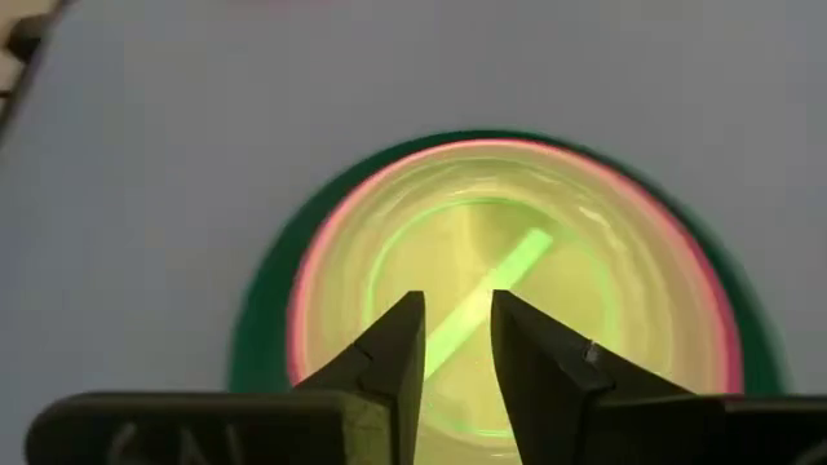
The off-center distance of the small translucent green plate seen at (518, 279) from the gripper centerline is 1.7 in right.
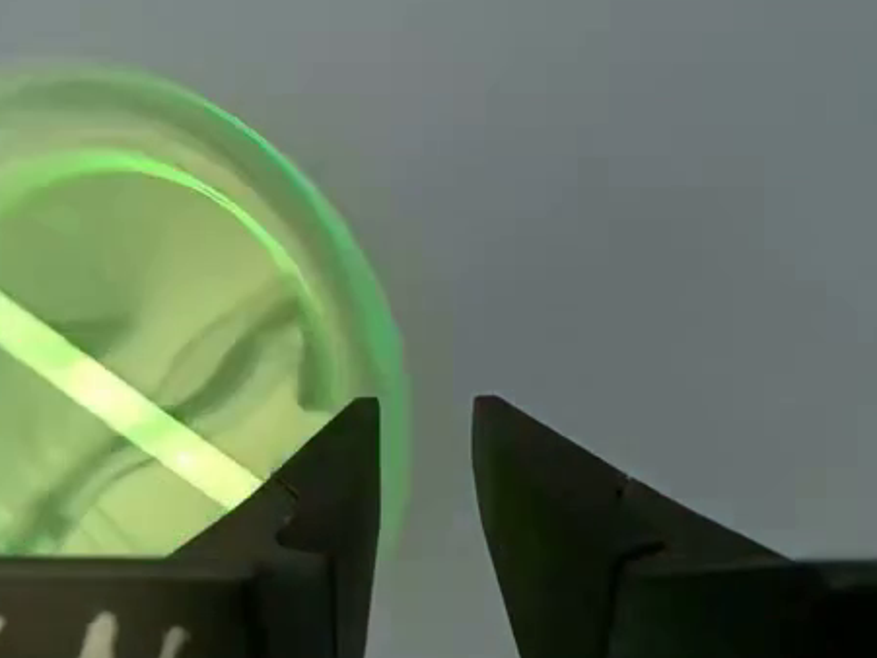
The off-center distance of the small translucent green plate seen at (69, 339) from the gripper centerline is 3.1 in left.
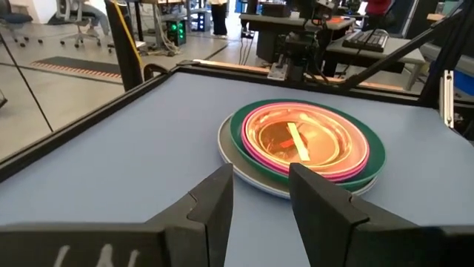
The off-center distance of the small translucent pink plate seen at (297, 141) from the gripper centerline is 3.2 in right.
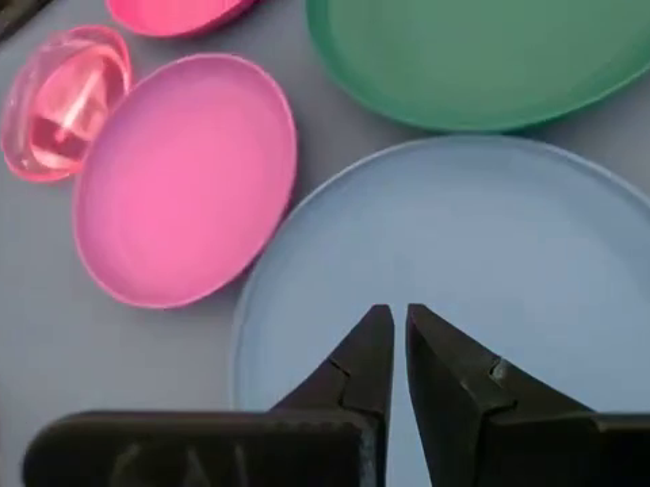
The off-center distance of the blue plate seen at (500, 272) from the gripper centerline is 2.8 in right.
